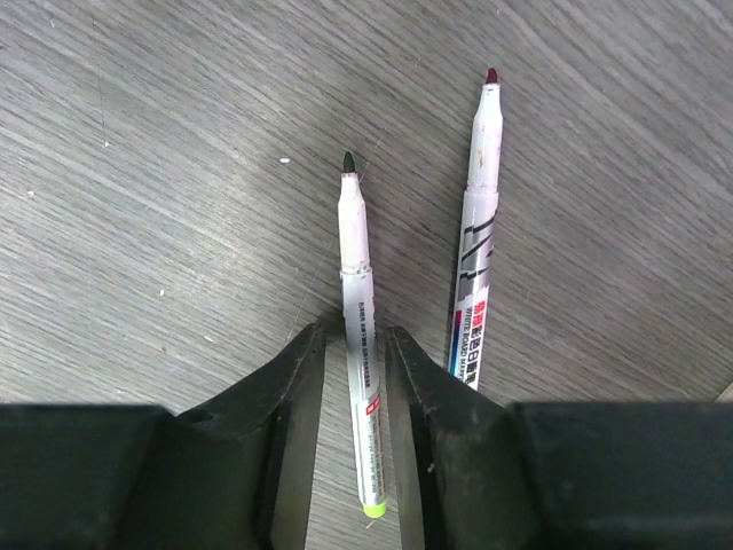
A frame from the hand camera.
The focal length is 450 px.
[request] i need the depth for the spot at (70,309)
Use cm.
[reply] The spot at (70,309) sits about 14.3 cm away.
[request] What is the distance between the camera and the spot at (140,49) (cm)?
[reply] 11.8 cm.
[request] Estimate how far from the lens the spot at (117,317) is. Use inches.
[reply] Estimated at 5.7 in.
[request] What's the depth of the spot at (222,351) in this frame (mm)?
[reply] Depth: 152 mm.
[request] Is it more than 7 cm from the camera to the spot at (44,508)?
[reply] No
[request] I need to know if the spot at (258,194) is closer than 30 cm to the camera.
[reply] Yes
